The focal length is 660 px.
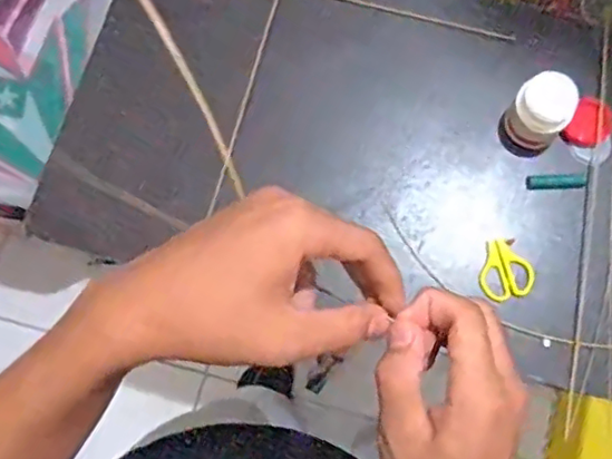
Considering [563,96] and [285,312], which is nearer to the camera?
[285,312]

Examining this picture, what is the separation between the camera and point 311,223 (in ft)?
1.032

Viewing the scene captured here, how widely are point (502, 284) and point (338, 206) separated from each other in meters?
0.186

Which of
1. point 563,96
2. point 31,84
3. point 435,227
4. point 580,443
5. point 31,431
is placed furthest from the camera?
point 580,443

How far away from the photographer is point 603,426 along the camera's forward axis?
1.338 metres

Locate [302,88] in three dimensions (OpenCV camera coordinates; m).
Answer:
(-0.003, -0.156, 0.719)

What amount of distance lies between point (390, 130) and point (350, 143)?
46mm

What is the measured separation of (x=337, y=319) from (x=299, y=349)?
0.079 feet

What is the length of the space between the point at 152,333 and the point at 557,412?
1.197 m

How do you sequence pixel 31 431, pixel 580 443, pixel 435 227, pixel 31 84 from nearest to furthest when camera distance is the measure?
pixel 31 431, pixel 435 227, pixel 31 84, pixel 580 443

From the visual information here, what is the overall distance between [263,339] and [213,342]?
2.3 centimetres

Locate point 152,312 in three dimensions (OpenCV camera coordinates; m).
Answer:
(-0.068, 0.037, 0.304)

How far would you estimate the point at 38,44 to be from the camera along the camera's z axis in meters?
1.039

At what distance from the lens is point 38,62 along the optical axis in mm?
1042

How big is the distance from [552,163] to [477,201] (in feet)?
0.294

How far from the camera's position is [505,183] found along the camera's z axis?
2.230 ft

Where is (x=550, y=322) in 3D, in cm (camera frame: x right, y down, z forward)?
(24.9, 9.5, 65.1)

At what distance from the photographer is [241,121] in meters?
0.707

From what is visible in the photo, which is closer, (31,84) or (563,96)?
(563,96)

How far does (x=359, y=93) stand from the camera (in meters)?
0.718

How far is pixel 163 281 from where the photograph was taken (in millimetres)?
306

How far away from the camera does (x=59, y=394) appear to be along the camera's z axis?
12.24 inches

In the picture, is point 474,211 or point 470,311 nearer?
point 470,311
